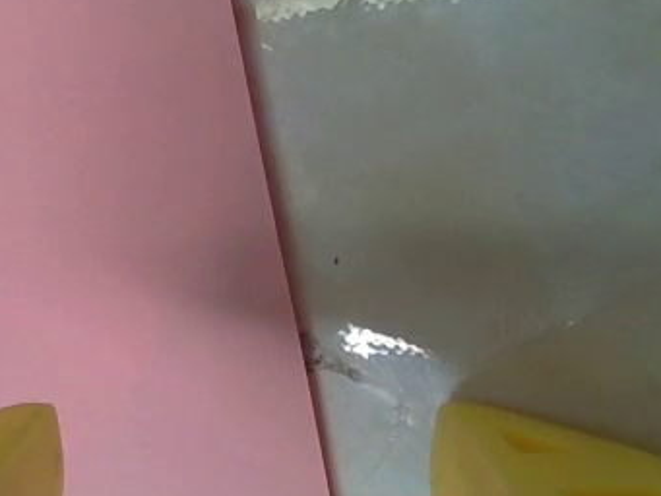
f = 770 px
Operator: What's the left-right, up-down, front-back correction to get the jaws on the pink-red paper sheet near [31, 105], in inches?
Robot: 1.4 in left, 1.0 in up, 1.8 in forward
